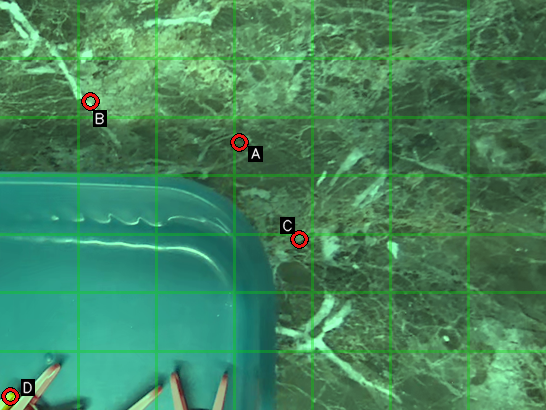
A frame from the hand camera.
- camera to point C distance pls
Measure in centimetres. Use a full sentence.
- The range from the camera to point C is 23.9 centimetres.
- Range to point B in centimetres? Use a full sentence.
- From where the picture was taken, point B is about 25.0 centimetres away.
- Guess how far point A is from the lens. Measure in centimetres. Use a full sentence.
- The depth at point A is 25.0 centimetres.
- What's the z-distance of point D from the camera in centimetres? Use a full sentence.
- Point D is at a depth of 19.4 centimetres.
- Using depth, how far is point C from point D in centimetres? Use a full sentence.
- The direct distance between point C and point D works out to 18.2 centimetres.
